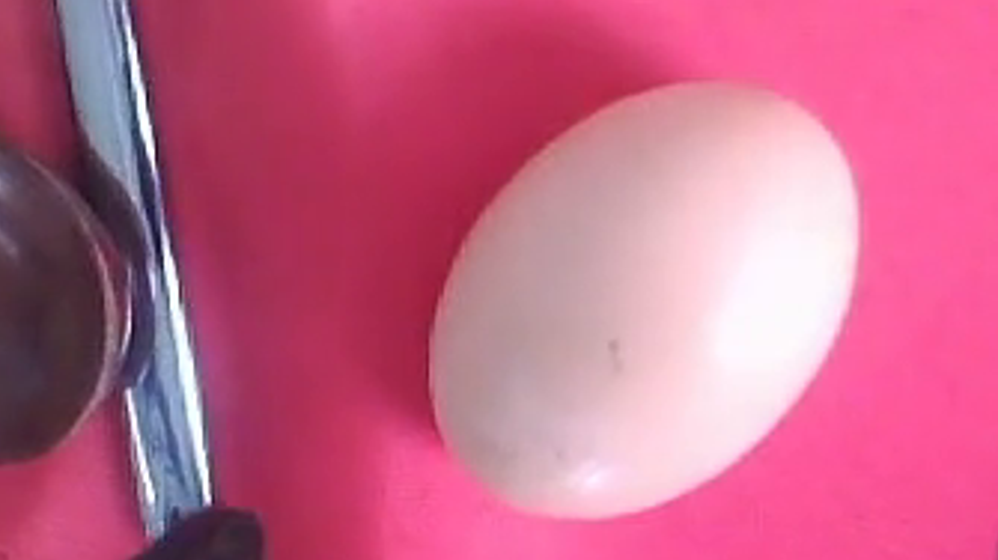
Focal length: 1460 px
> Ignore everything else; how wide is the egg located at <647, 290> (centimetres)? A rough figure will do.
6 centimetres
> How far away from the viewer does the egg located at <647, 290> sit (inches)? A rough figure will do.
6 inches
